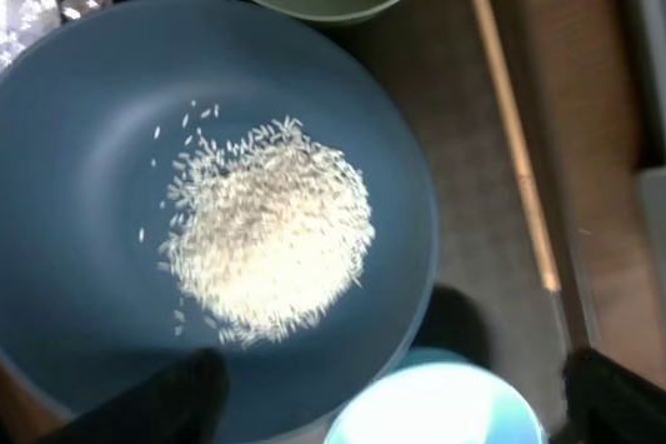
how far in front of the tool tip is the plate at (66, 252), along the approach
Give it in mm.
110
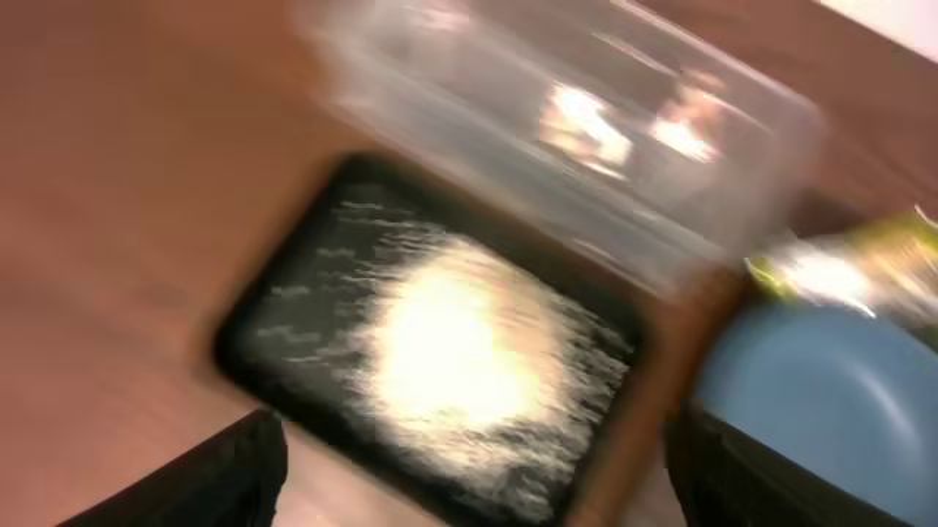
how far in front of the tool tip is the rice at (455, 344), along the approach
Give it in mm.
223
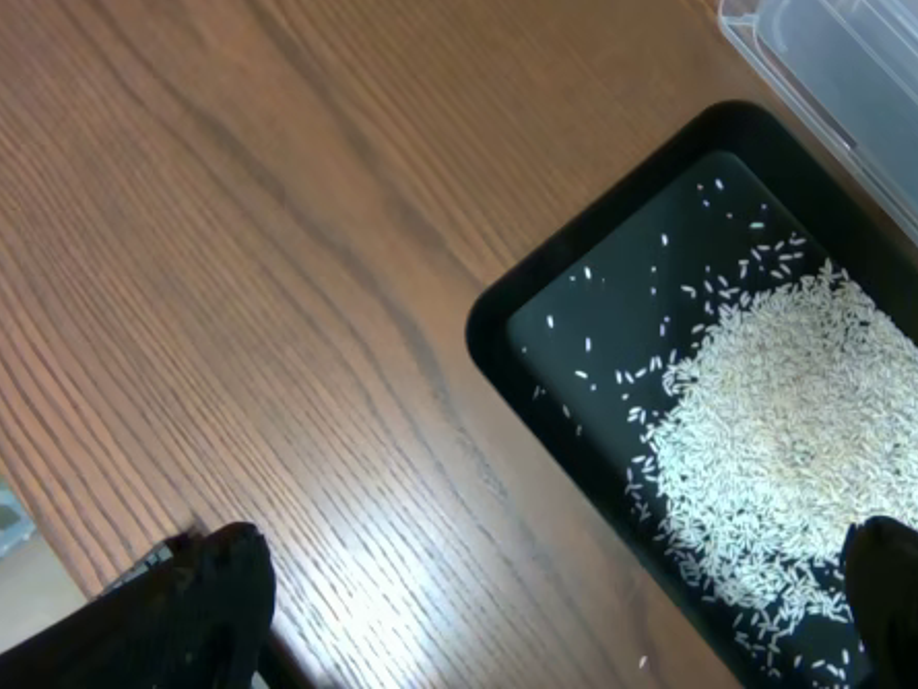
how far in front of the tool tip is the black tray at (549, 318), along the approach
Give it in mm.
243
